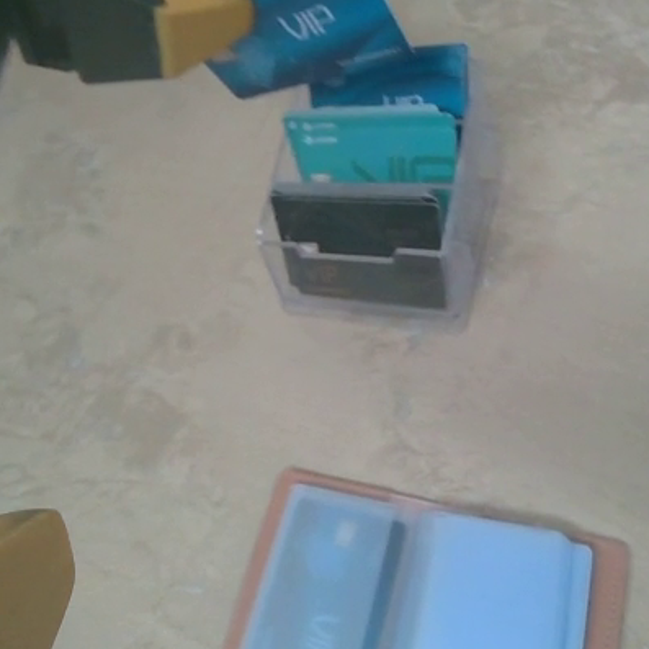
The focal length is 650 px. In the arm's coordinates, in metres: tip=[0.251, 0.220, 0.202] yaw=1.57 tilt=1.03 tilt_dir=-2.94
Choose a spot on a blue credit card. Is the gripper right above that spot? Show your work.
Blue credit card: pixel (326, 23)
Where the gripper would land: (546, 627)
Offset right in the image ~ -0.042 m
Offset up in the image ~ 0.199 m
Image right, in the arm's axes = (cos(yaw), sin(yaw)) = (cos(1.57), sin(1.57)) = (0.001, 1.000)
Image up, in the arm's axes = (-sin(yaw), cos(yaw)) = (-1.000, 0.001)
Move = offset right * image right + offset up * image up = -0.042 * (0.001, 1.000) + 0.199 * (-1.000, 0.001) = (-0.199, -0.042) m
Goal = tip + move = (0.251, 0.220) + (-0.199, -0.042) = (0.052, 0.178) m
Distance to move = sqrt((-0.199)**2 + (-0.042)**2) = 0.203 m
Lined up (within 0.02 m)? 0.203 >= 0.02, so no
